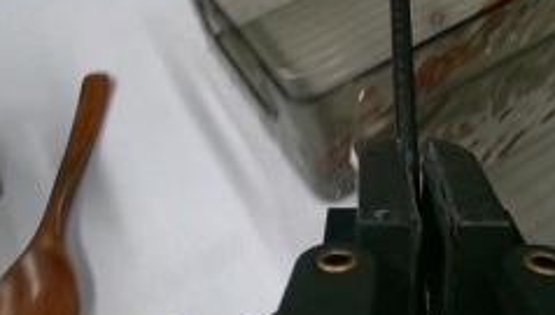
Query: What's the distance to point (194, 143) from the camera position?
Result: 29 cm
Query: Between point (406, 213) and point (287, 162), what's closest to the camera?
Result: Point (406, 213)
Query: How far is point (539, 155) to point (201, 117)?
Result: 19 cm
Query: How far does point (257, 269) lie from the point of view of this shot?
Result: 24 cm
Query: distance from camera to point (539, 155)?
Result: 24 cm
